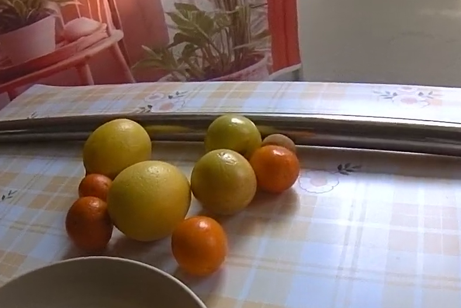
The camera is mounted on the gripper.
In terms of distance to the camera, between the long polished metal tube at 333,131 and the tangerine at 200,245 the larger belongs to the long polished metal tube.
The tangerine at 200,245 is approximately 3.6 cm in width.
